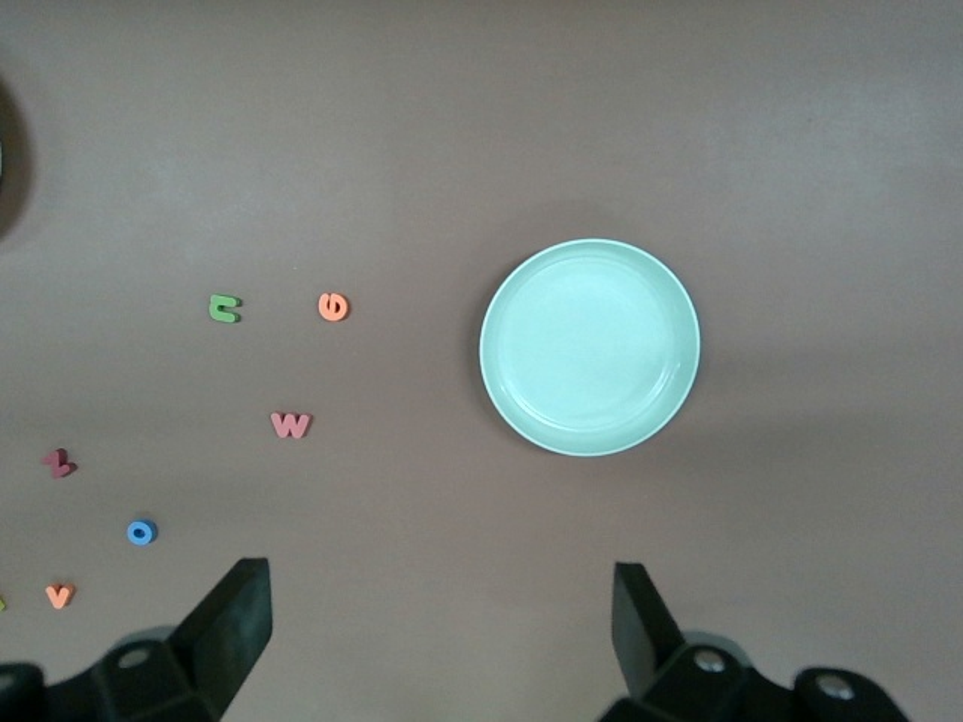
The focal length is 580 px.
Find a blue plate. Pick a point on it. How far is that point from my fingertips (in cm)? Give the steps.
Where the fingertips would meet: at (447, 575), depth ≈ 16.4 cm
Blue plate: at (590, 330), depth ≈ 53.8 cm
Ahead = object depth − fingertip depth = 53.8 − 16.4 = 37.4 cm
Right of the fingertips ≈ 10.8 cm
Down from the fingertips ≈ -9.0 cm
Total distance = √(ahead² + right² + down²) = √(37.4² + 10.8² + (-9.0)²) = 40.0 cm
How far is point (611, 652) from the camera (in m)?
0.60
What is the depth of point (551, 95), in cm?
50.6
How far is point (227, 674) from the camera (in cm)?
12.5
